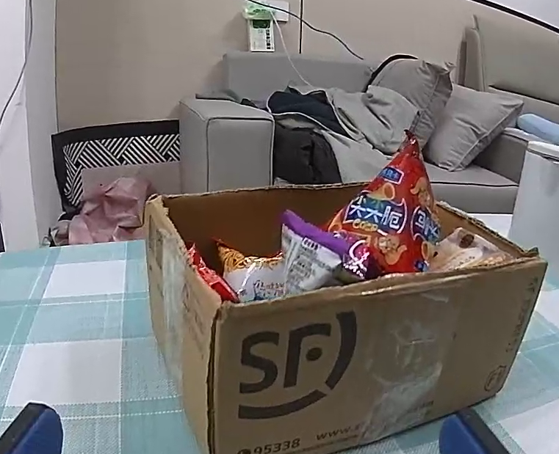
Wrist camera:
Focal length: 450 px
* **extra depth of the red chip bag located at (391, 218) over the cardboard box located at (358, 361):** 6 centimeters
* **the spot at (161, 438) distance from lens:** 30 centimeters
* **Euclidean distance the cardboard box located at (358, 361) to the red chip bag located at (391, 218):** 11 centimeters
* **depth of the spot at (214, 44):** 231 centimeters
* **the spot at (38, 77) camera distance:** 180 centimeters
* **more distant of the spot at (463, 144) / the spot at (414, 356):** the spot at (463, 144)
